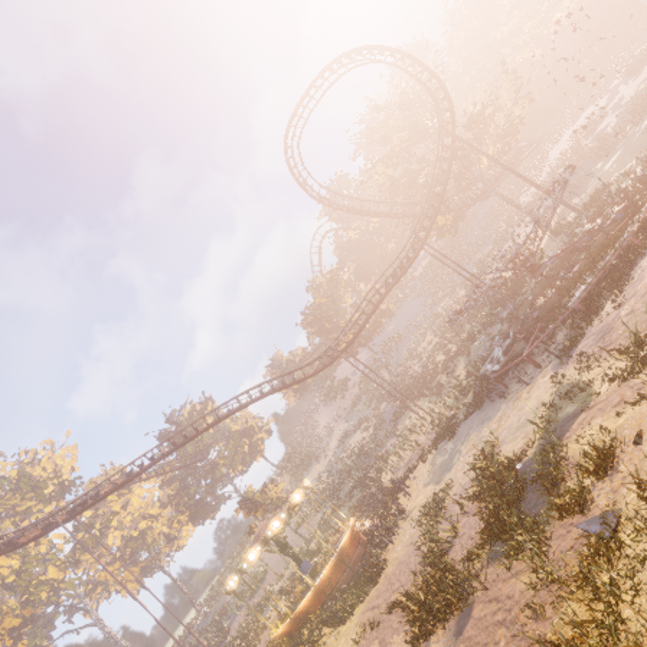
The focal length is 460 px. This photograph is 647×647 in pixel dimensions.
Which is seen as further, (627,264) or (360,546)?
(360,546)

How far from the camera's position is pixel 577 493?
991 centimetres

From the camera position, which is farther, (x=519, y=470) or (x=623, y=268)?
(x=623, y=268)

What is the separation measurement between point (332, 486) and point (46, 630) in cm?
3872

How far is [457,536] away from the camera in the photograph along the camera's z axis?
1502 centimetres

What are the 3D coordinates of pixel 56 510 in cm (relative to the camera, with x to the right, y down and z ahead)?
(-1790, 1257, 3074)

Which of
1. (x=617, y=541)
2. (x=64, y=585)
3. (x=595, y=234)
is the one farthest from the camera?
(x=64, y=585)

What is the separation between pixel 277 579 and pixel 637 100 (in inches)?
2215

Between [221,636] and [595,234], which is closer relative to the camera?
[595,234]

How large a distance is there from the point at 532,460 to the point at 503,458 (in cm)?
273

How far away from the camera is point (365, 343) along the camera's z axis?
178ft

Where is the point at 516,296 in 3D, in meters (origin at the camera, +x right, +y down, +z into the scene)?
(14.92, -2.12, 35.91)

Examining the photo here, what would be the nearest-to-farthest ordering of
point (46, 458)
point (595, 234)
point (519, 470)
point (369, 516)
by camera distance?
1. point (519, 470)
2. point (595, 234)
3. point (369, 516)
4. point (46, 458)

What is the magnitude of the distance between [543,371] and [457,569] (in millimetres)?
10006

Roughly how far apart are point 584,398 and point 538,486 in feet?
10.1

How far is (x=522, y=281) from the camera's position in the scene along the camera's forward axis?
118 ft

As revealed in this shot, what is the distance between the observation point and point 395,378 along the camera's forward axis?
2295 inches

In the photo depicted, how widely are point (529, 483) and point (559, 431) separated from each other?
6.09 ft

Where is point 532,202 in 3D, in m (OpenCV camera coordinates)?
(24.32, -14.11, 54.04)

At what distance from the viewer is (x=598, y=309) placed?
56.8ft

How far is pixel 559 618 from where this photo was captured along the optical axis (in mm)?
7353

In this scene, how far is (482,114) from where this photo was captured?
4017 centimetres

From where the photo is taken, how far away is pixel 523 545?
35.8 feet
